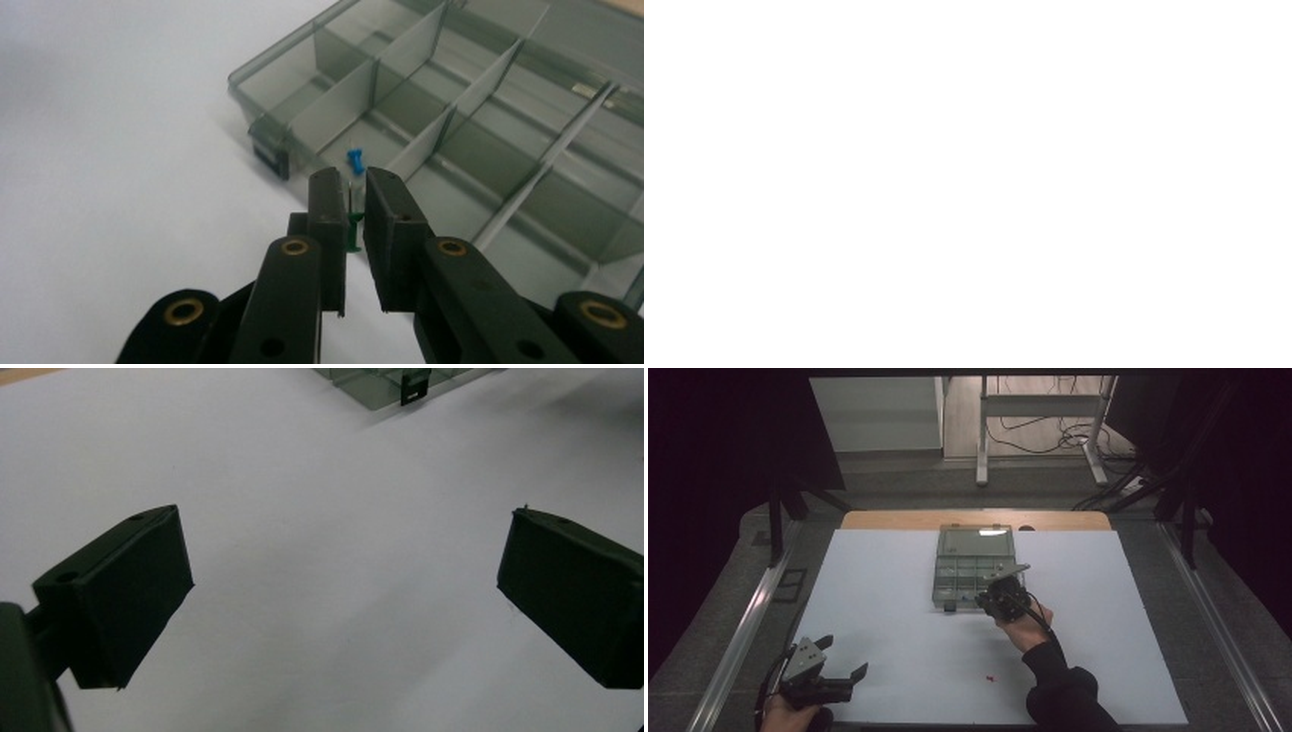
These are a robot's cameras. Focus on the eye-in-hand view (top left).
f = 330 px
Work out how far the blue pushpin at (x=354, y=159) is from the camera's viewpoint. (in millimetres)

186 mm

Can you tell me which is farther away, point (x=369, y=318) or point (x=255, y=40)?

Point (x=255, y=40)

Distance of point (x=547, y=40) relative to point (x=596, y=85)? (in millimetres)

91 mm

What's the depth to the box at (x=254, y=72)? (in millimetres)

181 mm

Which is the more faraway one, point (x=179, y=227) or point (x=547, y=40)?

Point (x=547, y=40)

